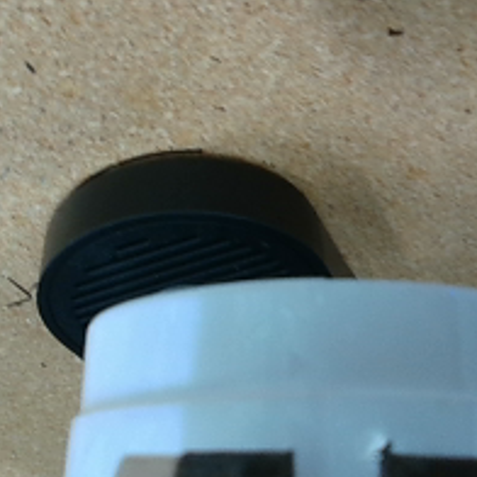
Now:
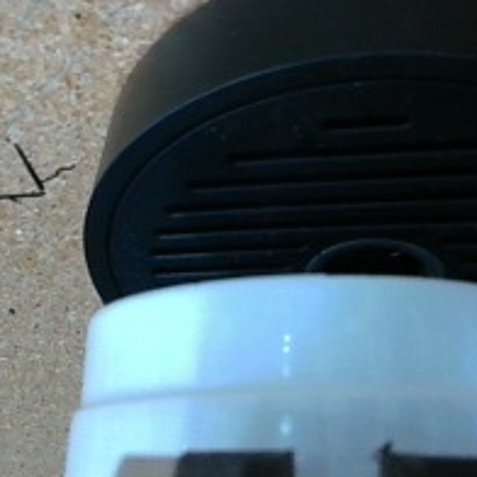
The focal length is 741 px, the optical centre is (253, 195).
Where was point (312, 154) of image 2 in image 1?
[119, 260]
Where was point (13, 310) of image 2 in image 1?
[43, 364]
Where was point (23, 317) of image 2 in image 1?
[50, 367]
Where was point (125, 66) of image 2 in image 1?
[43, 232]
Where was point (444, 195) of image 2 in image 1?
[188, 262]
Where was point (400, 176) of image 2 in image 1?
[163, 259]
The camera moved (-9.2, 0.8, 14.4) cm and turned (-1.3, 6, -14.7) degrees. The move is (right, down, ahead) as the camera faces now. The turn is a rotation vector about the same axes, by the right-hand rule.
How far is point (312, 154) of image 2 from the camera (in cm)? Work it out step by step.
In image 1: (119, 260)
Lens distortion: small
Corrected for the turn = (119, 260) rotated by (1.3, -6, 14.7) degrees = (28, 198)
Shift in x = 28 - 312 = -284 px
Pixels from centre = 28 - 253 = -225 px
Depth = (focal length × move right - pixels from centre × move ahead) / shift = (741 × (-9.2) - (-225) × 14.4) / (-284) = (-6817.2 - (-3240)) / (-284) = -3577.2 / (-284) = 12.6 cm
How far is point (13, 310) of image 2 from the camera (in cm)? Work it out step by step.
In image 1: (43, 364)
Lens distortion: small
Corrected for the turn = (43, 364) rotated by (1.3, -6, 14.7) degrees = (-78, 282)
Shift in x = -78 - 13 = -91 px
Pixels from centre = -78 - 253 = -331 px
Depth = (focal length × move right - pixels from centre × move ahead) / shift = (741 × (-9.2) - (-331) × 14.4) / (-91) = (-6817.2 - (-4766.4)) / (-91) = -2050.8 / (-91) = 22.5 cm
